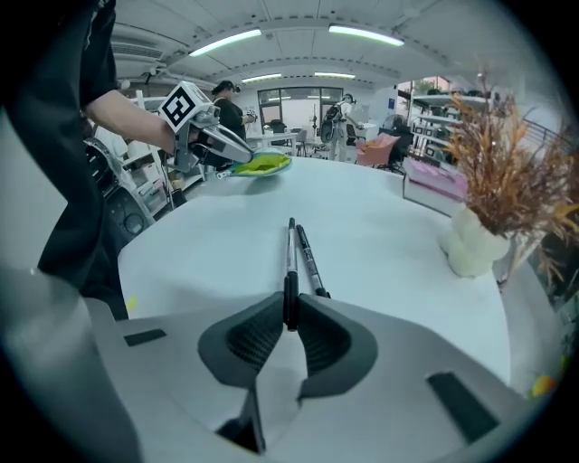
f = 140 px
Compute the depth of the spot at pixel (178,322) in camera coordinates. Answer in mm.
107 millimetres
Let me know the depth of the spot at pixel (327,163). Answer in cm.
50.3 centimetres
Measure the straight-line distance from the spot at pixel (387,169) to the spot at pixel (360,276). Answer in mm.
3496 millimetres
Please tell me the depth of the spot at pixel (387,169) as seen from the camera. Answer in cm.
257.6 centimetres
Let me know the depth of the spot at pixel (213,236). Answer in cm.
21.2 centimetres
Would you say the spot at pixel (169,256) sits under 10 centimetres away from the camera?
No
